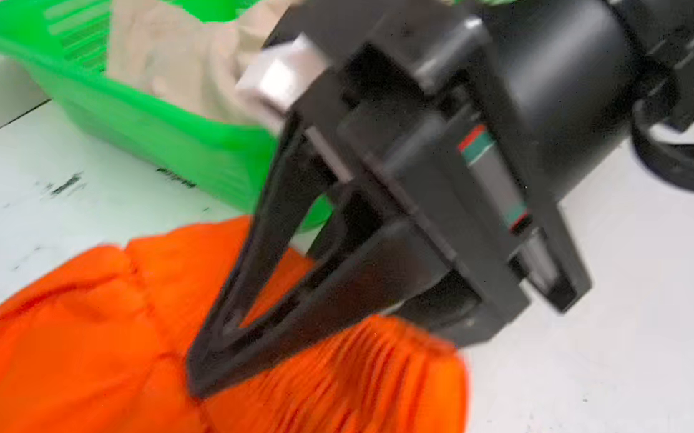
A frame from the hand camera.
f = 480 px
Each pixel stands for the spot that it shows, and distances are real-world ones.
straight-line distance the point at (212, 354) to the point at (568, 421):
172 mm
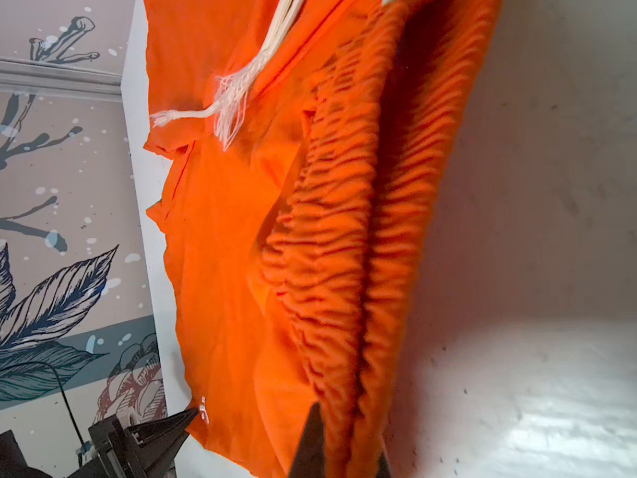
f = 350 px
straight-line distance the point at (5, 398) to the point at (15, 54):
555 mm
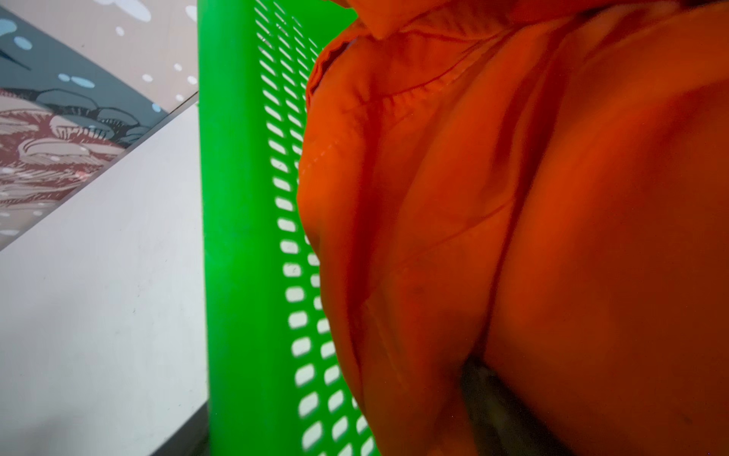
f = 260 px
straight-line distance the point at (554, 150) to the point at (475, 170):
22 mm
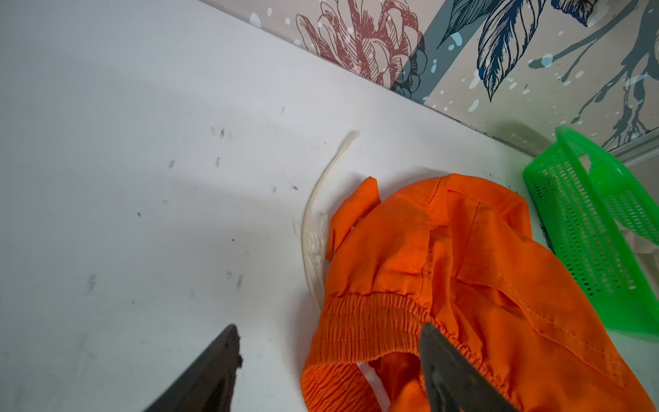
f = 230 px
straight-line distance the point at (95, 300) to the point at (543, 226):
657 mm
